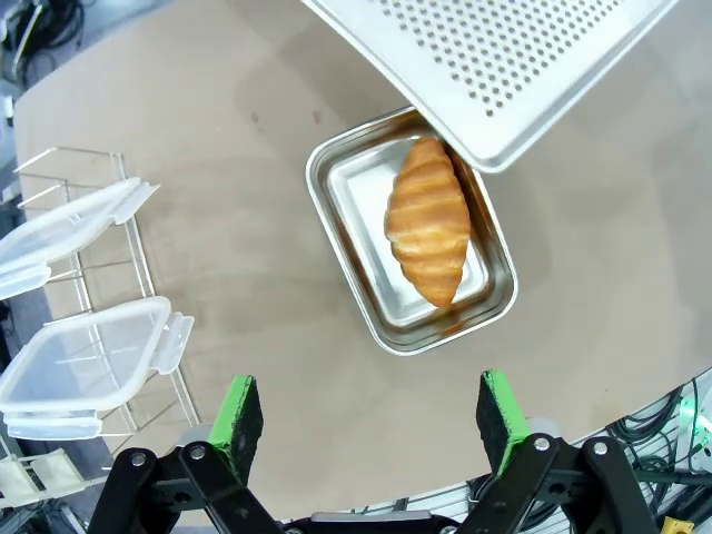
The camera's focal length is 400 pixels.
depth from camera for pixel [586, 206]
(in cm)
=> 35 cm
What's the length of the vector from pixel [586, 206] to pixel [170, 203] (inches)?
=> 16 in
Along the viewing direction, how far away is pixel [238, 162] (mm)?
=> 359 mm
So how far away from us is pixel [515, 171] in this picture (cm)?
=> 35 cm
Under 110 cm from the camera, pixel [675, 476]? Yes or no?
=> Yes
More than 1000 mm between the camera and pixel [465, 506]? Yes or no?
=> No
